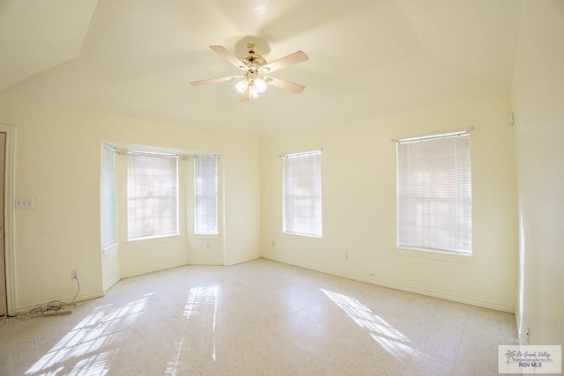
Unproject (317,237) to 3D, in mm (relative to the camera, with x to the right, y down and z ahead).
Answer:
(666, 920, 4754)

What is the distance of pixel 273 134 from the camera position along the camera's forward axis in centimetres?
531

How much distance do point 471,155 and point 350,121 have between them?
5.81ft

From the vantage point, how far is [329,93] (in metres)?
3.63

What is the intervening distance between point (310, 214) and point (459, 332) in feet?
9.20

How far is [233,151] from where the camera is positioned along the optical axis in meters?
5.24

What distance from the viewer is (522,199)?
222 cm

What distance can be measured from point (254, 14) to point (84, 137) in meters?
2.99

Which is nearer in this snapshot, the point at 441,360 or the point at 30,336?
the point at 441,360

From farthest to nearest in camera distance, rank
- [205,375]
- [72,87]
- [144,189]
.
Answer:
[144,189]
[72,87]
[205,375]

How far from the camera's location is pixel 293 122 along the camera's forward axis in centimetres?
468

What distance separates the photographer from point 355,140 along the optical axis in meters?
4.19

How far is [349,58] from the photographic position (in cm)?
279

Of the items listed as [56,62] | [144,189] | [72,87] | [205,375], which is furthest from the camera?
[144,189]

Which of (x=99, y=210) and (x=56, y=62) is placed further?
(x=99, y=210)

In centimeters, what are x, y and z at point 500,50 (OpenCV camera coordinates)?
(198, -125, 231)

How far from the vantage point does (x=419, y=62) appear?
279 cm

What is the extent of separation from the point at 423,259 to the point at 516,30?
2.70m

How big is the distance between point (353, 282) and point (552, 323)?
10.1 ft

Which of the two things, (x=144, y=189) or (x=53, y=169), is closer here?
(x=53, y=169)

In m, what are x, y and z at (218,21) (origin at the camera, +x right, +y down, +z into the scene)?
(-0.55, -1.43, 2.19)

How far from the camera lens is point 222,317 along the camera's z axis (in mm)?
2971

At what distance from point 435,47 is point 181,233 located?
500 centimetres
